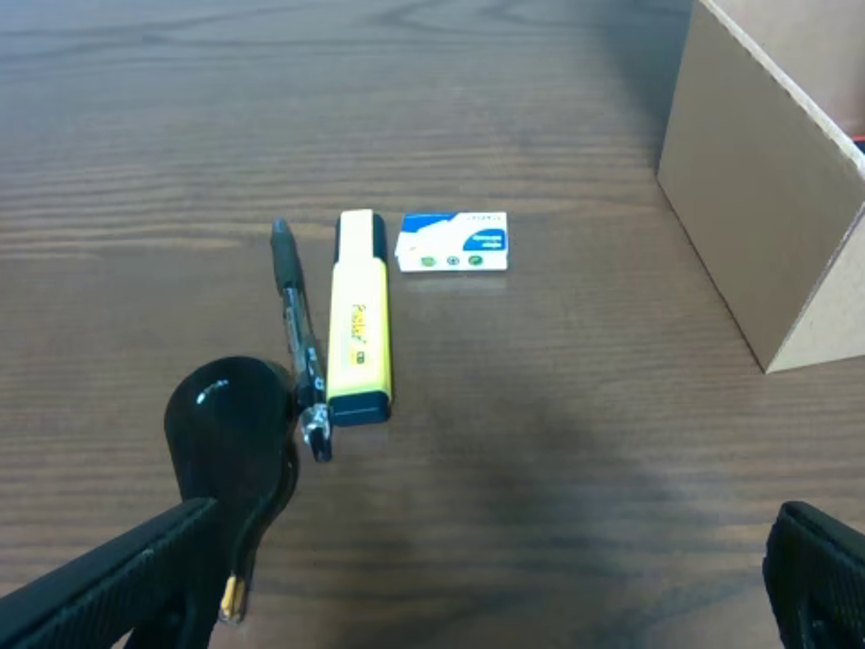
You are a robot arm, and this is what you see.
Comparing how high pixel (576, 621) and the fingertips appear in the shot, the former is lower.
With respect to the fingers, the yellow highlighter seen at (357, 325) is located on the left.
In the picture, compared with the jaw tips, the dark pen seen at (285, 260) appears higher.
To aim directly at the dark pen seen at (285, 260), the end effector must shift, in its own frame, down.
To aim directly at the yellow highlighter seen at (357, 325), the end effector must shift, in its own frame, down.
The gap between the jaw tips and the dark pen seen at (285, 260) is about 8.7 inches.
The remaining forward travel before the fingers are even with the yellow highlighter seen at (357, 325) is 6.0 inches.
